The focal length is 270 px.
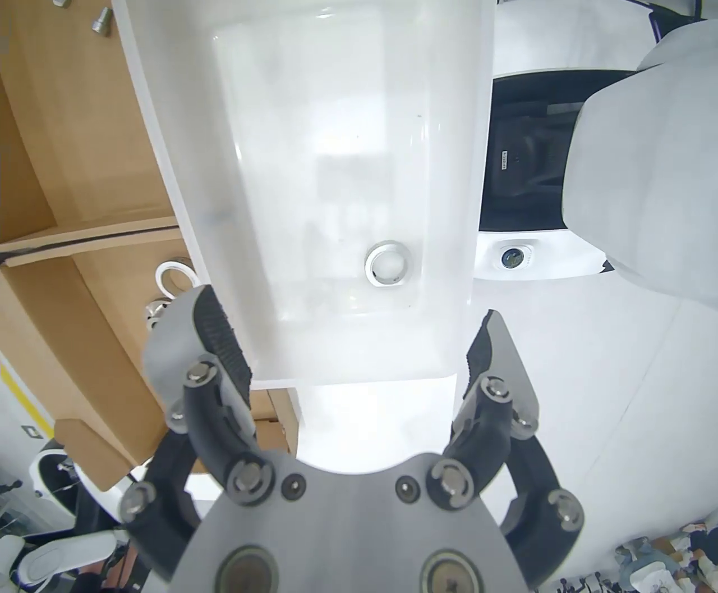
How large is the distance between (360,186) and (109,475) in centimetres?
52.1

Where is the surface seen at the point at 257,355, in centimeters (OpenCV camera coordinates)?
(-8.9, 5.3, 25.7)

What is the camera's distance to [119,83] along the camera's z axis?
21.2 centimetres

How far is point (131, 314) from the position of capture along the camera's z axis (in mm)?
318

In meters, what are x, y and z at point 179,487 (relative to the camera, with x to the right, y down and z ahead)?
(-0.046, 0.051, 0.069)

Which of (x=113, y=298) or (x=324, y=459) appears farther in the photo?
(x=324, y=459)

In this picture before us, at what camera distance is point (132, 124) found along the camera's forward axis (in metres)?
0.227

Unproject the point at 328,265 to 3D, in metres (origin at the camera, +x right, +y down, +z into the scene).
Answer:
(-0.022, -0.036, 0.287)

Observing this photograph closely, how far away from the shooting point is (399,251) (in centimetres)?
26.8

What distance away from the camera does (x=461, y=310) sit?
203 mm

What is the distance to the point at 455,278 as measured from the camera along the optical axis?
0.679 ft

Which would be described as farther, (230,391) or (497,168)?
(497,168)

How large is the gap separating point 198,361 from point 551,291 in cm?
132.0

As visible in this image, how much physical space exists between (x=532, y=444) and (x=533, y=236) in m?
0.658

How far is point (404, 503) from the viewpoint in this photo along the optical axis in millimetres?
56

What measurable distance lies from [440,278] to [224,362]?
240 millimetres

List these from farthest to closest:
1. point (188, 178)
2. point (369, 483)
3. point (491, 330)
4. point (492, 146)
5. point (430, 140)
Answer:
point (492, 146)
point (430, 140)
point (188, 178)
point (491, 330)
point (369, 483)

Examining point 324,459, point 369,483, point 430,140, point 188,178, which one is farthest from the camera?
point 324,459

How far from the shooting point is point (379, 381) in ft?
0.755

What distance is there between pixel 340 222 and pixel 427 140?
10.6 centimetres

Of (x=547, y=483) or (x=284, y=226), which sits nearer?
(x=547, y=483)

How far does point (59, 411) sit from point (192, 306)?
619 millimetres

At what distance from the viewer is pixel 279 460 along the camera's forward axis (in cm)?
6.3
